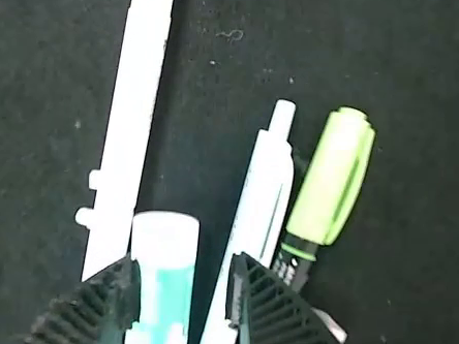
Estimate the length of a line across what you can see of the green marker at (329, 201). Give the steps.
Actual size ≈ 1.7 cm
Endpoints: (299, 190), (350, 210)
Apparent size = √((350 − 299)² + (210 − 190)²) = 55 px
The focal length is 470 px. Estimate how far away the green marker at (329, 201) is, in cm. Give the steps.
Distance from the camera = focal length × actual size / apparent size = 470 × 1.7 / 55 = 14.5 cm
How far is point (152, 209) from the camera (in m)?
0.156
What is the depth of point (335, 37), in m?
0.146
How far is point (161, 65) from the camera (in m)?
0.148
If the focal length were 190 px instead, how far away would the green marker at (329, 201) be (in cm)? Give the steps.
Distance from the camera = focal length × actual size / apparent size = 190 × 1.7 / 55 = 5.9 cm
